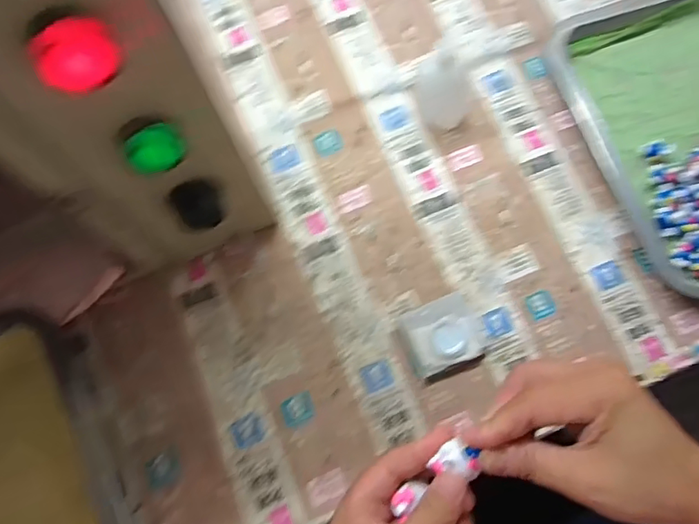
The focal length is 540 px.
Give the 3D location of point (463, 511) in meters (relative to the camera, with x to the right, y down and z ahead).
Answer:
(0.063, 0.137, 0.281)

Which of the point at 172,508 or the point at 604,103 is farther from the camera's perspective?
the point at 604,103

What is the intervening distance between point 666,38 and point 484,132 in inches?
7.15

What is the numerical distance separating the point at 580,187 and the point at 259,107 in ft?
0.892

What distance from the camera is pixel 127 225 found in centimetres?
36.1

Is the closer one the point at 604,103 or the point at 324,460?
the point at 324,460

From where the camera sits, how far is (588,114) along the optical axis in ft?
1.361

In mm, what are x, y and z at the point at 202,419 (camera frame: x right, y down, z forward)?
(-98, 110, 384)

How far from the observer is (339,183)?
435mm

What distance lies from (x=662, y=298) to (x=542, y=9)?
0.923ft

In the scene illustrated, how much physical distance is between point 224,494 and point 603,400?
255 millimetres

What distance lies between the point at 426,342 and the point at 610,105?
26.6 cm

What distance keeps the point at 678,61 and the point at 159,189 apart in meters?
0.424

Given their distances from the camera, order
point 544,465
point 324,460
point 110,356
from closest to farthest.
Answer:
point 544,465
point 324,460
point 110,356

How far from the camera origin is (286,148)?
0.448 m

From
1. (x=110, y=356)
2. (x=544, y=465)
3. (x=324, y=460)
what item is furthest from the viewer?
(x=110, y=356)

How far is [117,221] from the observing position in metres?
0.357

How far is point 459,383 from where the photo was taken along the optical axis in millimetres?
375

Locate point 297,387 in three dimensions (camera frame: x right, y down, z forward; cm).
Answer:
(-3.4, 9.0, 38.2)

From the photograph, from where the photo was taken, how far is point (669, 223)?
381 millimetres

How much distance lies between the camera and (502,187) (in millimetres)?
421

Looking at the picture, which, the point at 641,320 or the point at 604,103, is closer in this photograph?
the point at 641,320

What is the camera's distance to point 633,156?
0.424 meters
